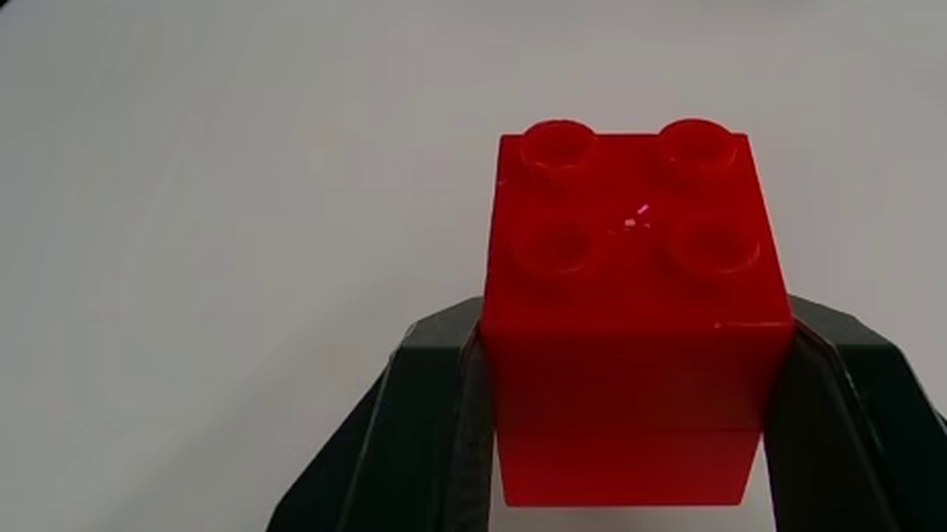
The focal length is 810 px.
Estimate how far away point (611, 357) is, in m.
0.08
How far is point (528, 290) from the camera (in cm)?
8.3
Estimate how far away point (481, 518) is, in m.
0.07
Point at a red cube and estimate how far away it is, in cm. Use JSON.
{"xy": [636, 310], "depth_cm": 8.1}
